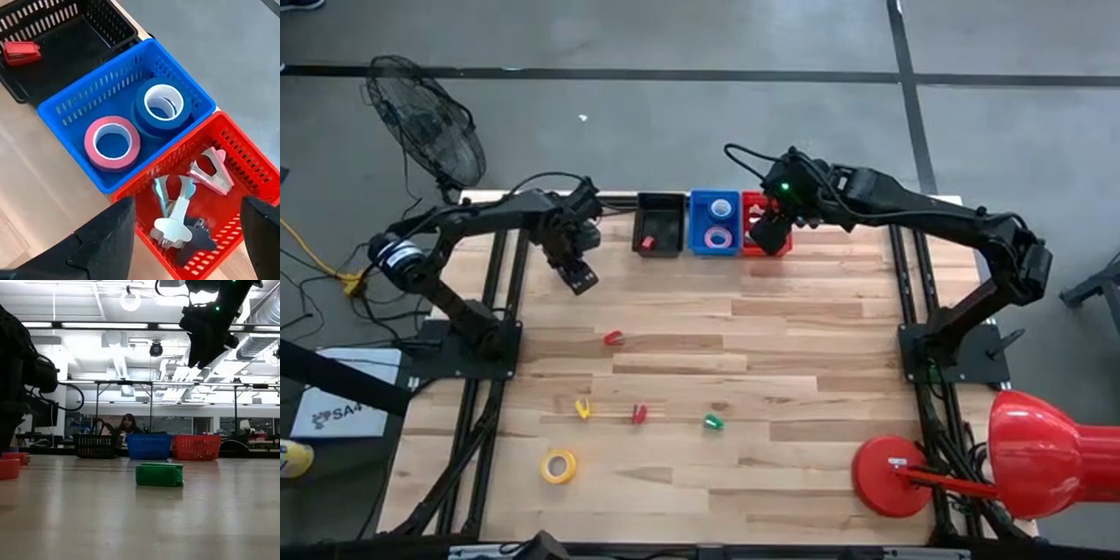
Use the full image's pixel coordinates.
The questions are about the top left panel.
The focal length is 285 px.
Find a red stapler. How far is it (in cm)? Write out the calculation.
Pixel: (19, 53)
Edges: (22, 41), (22, 64)
Size in pixels = 64 - 41 = 23 px
Actual size ~ 2.6 cm
Depth = focal length * actual size / size in pixels = 285 * 2.6 / 23 = 32.2 cm
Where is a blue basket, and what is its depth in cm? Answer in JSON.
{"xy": [68, 110], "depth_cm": 31.0}
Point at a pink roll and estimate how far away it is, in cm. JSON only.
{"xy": [112, 143], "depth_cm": 33.0}
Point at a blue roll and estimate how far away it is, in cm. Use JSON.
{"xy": [160, 105], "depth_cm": 33.1}
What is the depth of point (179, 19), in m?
1.445
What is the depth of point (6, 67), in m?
0.340
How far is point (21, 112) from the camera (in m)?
0.329
